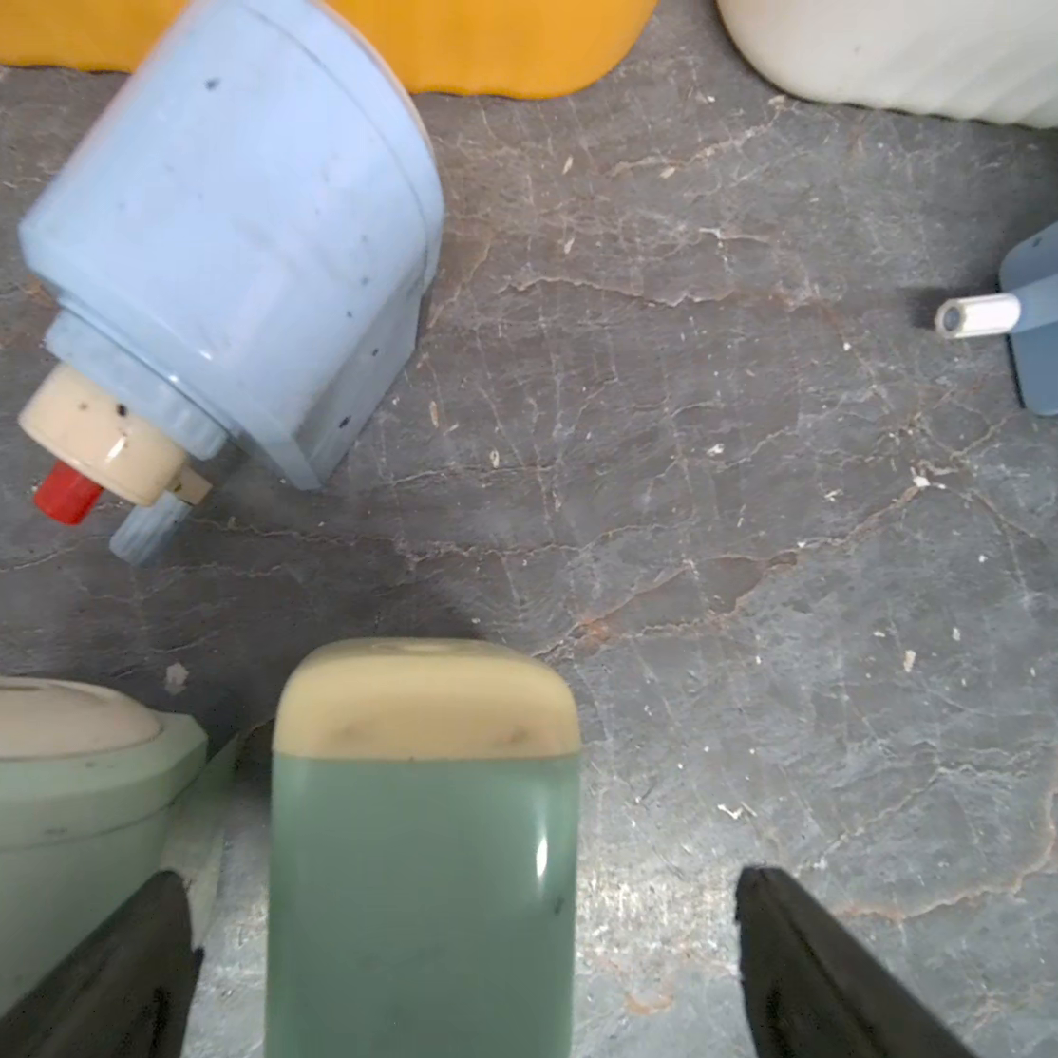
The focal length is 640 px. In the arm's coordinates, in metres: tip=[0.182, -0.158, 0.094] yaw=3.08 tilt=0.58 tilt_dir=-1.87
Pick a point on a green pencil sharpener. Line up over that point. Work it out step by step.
Green pencil sharpener: pixel (420, 889)
Where the gripper would land: (449, 892)
Offset right in the picture ≈ -0.004 m
Offset up in the picture ≈ 0.001 m
Picture right, in the arm's axes = (cos(yaw), sin(yaw)) = (cos(3.08), sin(3.08)) = (-0.998, 0.062)
Picture up, in the arm's axes = (-sin(yaw), cos(yaw)) = (-0.062, -0.998)
Move = offset right × picture right + offset up × picture up = -0.004 × (-0.998, 0.062) + 0.001 × (-0.062, -0.998) = (0.004, -0.001) m
Target = tip + move = (0.182, -0.158) + (0.004, -0.001) = (0.186, -0.159) m
Distance to move = √(0.004² + (-0.001)²) = 0.004 m
Lined up already (within 0.02 m)? 0.004 < 0.02, so yes
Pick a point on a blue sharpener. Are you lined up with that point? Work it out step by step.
Blue sharpener: pixel (236, 245)
Where the gripper would land: (449, 892)
Offset right in the picture ≈ -0.033 m
Offset up in the picture ≈ 0.094 m
Picture right, in the arm's axes = (cos(yaw), sin(yaw)) = (cos(3.08), sin(3.08)) = (-0.998, 0.062)
Picture up, in the arm's axes = (-sin(yaw), cos(yaw)) = (-0.062, -0.998)
Move = offset right × picture right + offset up × picture up = -0.033 × (-0.998, 0.062) + 0.094 × (-0.062, -0.998) = (0.027, -0.096) m
Target = tip + move = (0.182, -0.158) + (0.027, -0.096) = (0.209, -0.254) m
Distance to move = √(0.027² + (-0.096)²) = 0.100 m
Lined up (within 0.02 m)? 0.100 ≥ 0.02, so no
